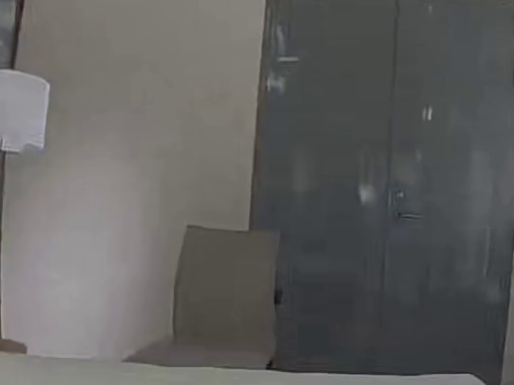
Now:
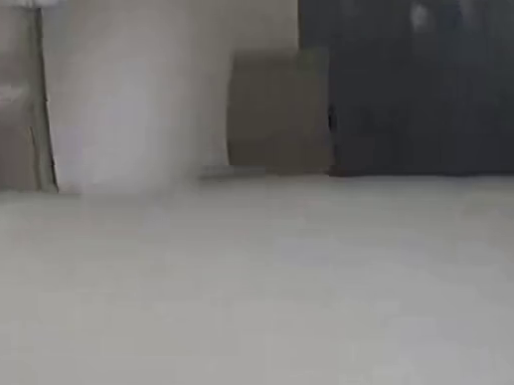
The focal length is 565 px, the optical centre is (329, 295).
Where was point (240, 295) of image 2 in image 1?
out of view
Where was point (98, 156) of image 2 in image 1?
[48, 313]
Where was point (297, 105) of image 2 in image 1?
[246, 285]
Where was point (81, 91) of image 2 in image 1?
[36, 243]
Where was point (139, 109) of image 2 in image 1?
[91, 270]
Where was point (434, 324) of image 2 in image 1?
out of view
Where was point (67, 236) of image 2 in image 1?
out of view
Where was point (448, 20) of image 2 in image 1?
[395, 204]
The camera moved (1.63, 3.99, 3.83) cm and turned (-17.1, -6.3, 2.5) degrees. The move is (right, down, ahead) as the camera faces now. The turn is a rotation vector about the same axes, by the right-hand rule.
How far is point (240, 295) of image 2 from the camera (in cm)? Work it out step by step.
Same point in image 1: out of view, so can't triangulate
Estimated depth ≈ 73.0 cm
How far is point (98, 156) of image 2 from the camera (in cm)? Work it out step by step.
Same point in image 1: (48, 313)
Lens distortion: too large to triangulate
Estimated depth ≈ 274.0 cm
